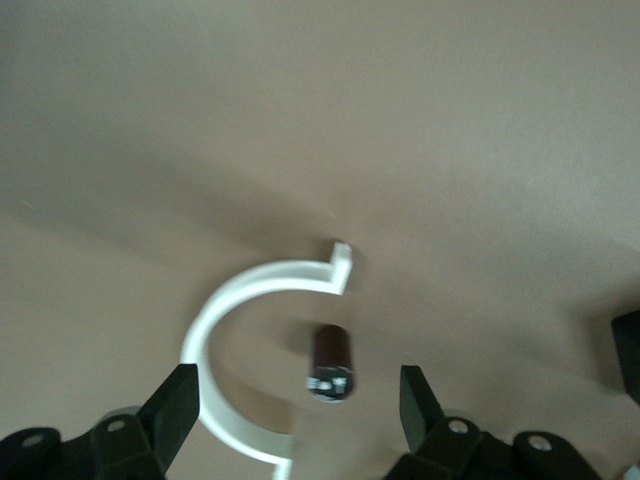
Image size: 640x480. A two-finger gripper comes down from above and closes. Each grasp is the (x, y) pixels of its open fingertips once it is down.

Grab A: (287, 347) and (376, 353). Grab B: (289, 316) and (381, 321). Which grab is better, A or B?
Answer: A

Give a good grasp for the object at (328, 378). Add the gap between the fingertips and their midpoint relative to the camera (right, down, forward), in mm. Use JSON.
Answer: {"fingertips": [[294, 357], [368, 355]], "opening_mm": 52, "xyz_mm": [6, 79, 272]}

